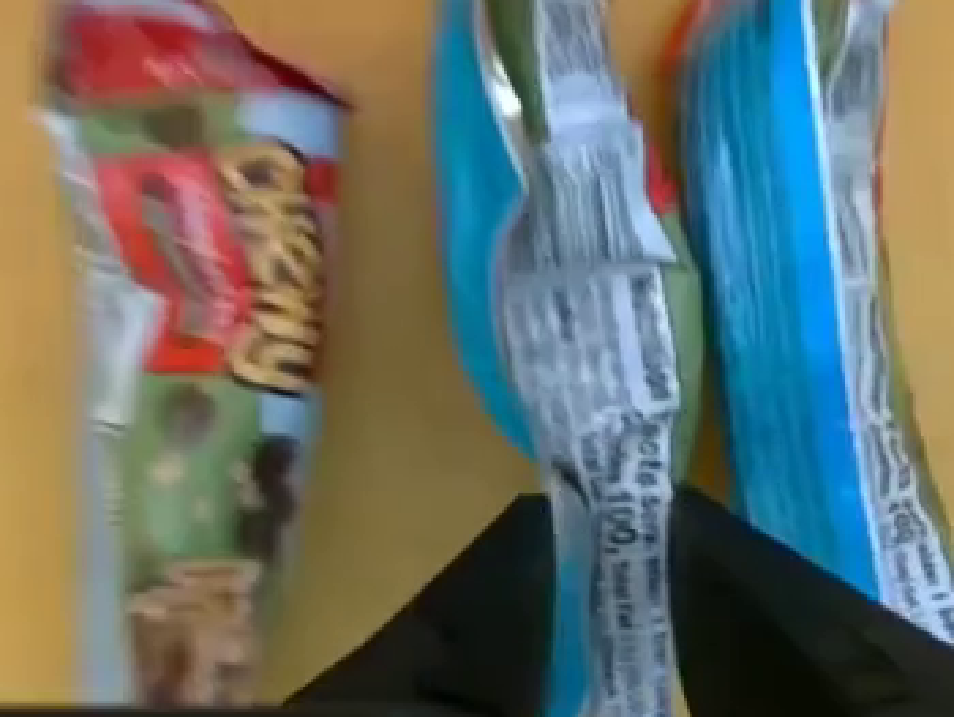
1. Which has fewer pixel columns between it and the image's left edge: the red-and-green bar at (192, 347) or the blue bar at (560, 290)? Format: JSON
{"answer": "the red-and-green bar"}
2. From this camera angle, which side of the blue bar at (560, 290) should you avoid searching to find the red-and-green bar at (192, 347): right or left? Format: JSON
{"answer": "right"}
